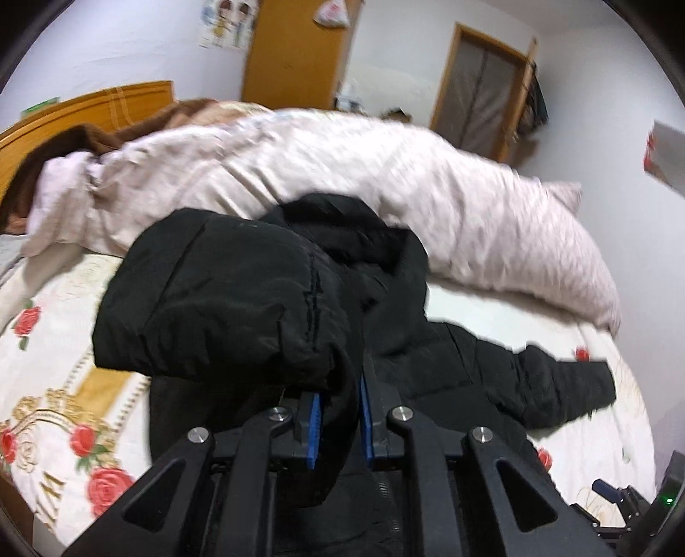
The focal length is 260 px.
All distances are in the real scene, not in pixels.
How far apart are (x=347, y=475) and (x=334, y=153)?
1.740ft

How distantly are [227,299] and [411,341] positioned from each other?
308 millimetres

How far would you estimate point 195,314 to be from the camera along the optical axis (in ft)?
0.262

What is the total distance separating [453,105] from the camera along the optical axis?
2094 millimetres

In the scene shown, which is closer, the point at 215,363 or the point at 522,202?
the point at 215,363

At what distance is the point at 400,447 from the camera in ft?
0.210

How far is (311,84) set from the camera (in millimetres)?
1650

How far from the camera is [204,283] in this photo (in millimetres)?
89

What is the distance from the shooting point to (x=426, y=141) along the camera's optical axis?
22.06 inches

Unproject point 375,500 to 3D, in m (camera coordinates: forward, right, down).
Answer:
(0.200, 0.036, 0.204)

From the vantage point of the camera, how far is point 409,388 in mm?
308

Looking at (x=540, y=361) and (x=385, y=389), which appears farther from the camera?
(x=540, y=361)

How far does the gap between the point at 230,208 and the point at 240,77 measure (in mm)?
2147

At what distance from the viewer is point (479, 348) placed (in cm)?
37.6

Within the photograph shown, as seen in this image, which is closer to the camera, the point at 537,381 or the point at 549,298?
the point at 537,381

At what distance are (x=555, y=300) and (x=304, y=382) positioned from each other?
2.310 feet

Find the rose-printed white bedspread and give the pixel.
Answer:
(55,343)

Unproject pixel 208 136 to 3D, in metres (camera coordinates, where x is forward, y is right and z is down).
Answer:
(0.468, -0.297, -0.358)
